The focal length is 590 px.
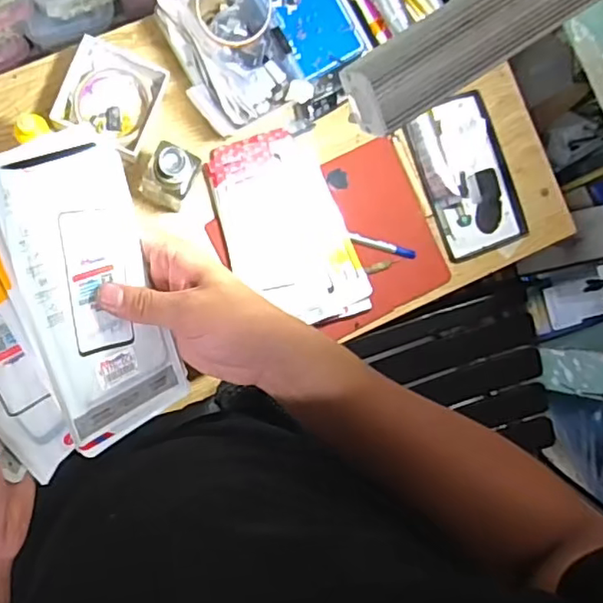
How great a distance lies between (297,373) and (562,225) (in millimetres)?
532

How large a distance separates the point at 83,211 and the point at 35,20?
0.545 m

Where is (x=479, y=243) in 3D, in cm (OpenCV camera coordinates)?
(21.3, -7.1, 77.2)

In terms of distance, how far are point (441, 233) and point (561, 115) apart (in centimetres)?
58.5

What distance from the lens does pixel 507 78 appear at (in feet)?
2.537

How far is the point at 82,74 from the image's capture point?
0.648m

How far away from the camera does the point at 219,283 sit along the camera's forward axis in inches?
14.88

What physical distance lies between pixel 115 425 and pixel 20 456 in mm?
64

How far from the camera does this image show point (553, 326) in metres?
1.138

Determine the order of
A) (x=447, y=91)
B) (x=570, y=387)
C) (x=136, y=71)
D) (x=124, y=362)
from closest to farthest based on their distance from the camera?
1. (x=447, y=91)
2. (x=124, y=362)
3. (x=136, y=71)
4. (x=570, y=387)

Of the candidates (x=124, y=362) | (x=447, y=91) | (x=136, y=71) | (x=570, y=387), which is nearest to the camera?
(x=447, y=91)

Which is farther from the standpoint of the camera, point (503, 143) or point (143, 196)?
point (503, 143)

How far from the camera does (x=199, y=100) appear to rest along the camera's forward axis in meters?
0.614

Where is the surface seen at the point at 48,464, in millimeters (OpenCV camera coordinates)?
(-164, 106, 364)

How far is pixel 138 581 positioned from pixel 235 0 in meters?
0.622

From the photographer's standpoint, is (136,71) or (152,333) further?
(136,71)

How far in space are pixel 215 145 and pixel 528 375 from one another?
680mm

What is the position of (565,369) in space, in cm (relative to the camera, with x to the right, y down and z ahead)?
(45.1, 11.9, 111.5)

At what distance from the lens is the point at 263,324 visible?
37.6 cm

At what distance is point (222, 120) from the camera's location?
63.2 centimetres

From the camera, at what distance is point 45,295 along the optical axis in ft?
1.127

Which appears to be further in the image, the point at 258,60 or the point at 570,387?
the point at 570,387

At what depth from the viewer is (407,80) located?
0.960 feet
